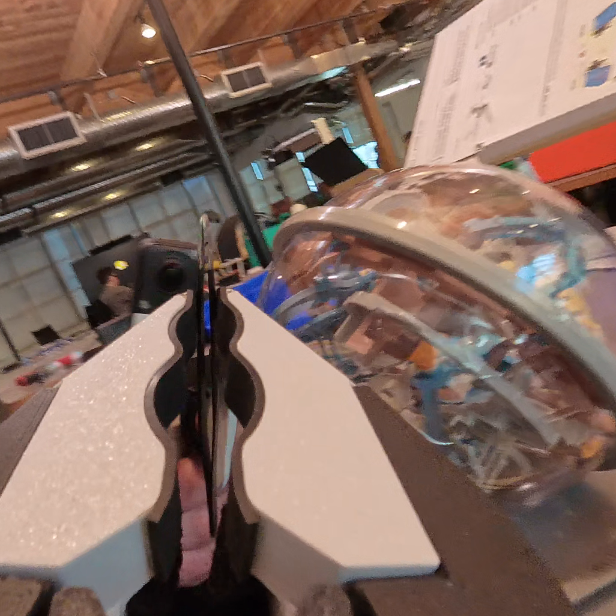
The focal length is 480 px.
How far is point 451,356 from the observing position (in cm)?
21.8

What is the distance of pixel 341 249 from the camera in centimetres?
24.9

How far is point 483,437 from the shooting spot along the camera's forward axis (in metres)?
0.241

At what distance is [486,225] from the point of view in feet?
0.786

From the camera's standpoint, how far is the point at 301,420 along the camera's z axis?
87 millimetres

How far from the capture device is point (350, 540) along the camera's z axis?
0.067m

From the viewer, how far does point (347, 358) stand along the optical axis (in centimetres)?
24.0

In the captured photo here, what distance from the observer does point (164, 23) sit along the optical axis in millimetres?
1368

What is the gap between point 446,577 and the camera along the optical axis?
6.6 centimetres
